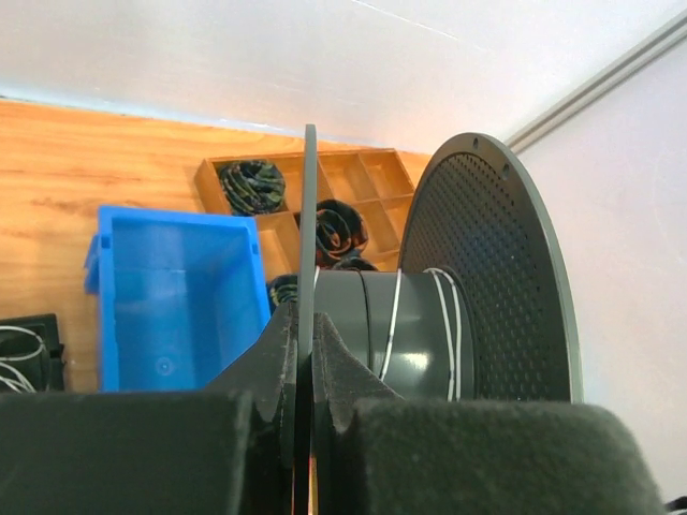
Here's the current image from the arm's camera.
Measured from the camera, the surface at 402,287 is 179 millimetres away.
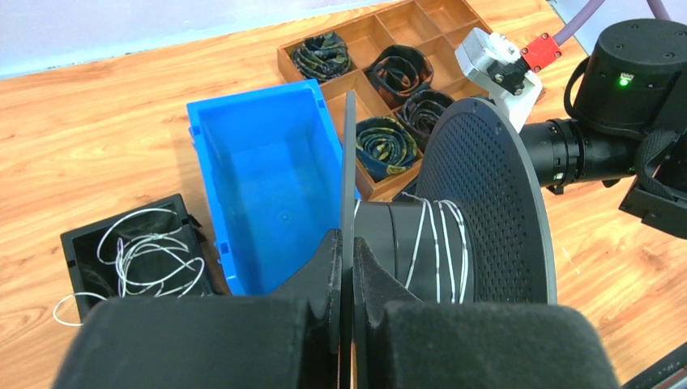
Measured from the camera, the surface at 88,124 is 477 millimetres away.
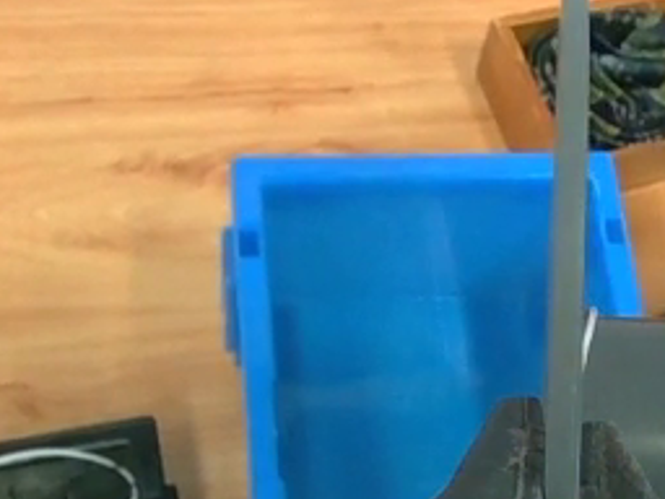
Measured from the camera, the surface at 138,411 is 507 millimetres away.
